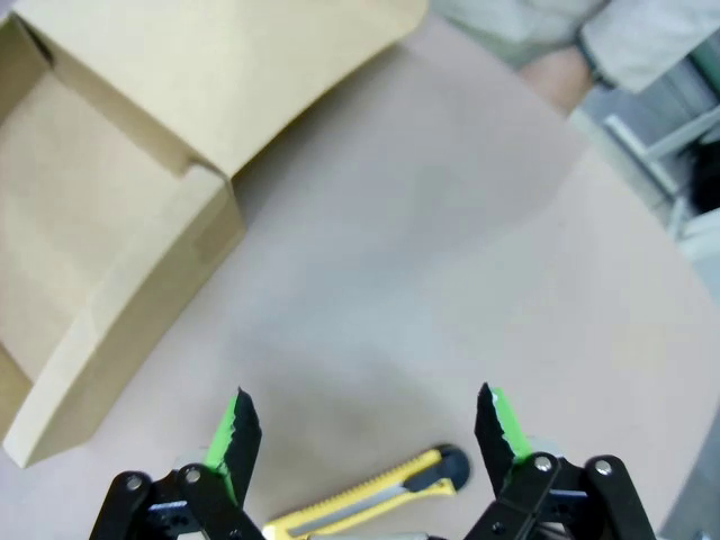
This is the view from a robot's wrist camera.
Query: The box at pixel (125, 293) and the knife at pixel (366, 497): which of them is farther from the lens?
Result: knife
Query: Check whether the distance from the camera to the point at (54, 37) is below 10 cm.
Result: no
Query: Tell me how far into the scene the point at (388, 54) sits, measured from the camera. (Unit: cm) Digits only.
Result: 30.6
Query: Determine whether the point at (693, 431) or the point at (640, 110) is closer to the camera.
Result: point at (693, 431)
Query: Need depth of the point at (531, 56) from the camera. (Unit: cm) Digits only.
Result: 37.0
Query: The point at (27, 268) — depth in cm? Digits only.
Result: 23.3
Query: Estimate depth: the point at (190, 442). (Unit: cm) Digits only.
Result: 23.7
